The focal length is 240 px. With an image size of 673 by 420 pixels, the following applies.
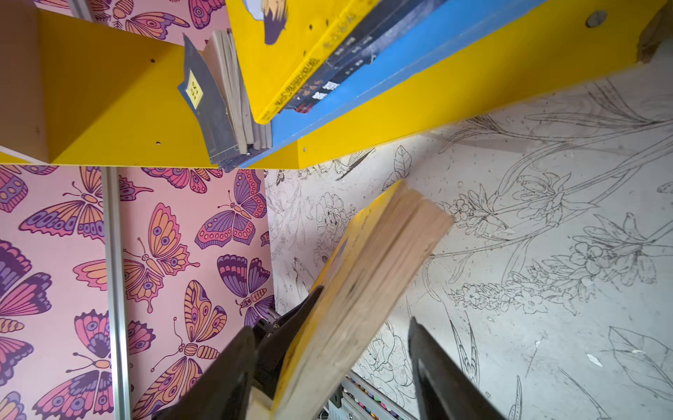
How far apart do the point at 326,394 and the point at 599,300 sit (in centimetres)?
21.2

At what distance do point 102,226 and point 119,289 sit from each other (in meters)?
0.16

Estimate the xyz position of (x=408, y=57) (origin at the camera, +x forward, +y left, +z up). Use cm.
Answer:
(13.7, -4.6, 8.0)

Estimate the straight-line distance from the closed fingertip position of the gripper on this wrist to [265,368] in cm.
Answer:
14.4

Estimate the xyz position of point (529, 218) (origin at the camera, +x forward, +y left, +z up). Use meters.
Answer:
(0.208, -0.176, -0.012)

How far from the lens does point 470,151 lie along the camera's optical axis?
0.25m

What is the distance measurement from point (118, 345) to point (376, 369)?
63.2 cm

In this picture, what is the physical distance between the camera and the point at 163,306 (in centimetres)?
65.3

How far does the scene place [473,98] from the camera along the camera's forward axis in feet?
0.76

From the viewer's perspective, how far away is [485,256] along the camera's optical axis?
0.784 ft

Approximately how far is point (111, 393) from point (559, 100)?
0.97 metres

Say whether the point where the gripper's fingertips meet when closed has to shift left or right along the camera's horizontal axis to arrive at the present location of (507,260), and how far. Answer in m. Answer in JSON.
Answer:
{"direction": "right", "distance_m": 0.169}

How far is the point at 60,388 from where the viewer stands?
541 millimetres

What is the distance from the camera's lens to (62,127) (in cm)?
33.3

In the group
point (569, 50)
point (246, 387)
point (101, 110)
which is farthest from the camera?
point (101, 110)

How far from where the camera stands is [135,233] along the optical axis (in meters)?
0.63

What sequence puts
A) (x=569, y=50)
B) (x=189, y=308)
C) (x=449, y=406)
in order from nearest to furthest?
(x=449, y=406) < (x=569, y=50) < (x=189, y=308)

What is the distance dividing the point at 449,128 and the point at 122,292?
30.98 inches

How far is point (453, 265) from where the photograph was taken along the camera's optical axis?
10.51 inches

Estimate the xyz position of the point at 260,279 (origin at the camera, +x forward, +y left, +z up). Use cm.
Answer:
(80.6, 23.5, -24.0)

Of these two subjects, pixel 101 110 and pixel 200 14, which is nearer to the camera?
pixel 101 110

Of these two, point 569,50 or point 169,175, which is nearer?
point 569,50

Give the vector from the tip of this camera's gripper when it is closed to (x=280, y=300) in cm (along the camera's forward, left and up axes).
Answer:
(62.0, 15.0, -22.0)

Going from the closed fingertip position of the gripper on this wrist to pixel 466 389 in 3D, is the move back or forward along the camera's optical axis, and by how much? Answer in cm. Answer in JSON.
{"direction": "back", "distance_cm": 3.1}

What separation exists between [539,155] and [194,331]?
2.767 feet

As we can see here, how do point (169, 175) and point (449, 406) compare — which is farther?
point (169, 175)

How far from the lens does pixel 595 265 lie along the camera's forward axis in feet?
0.58
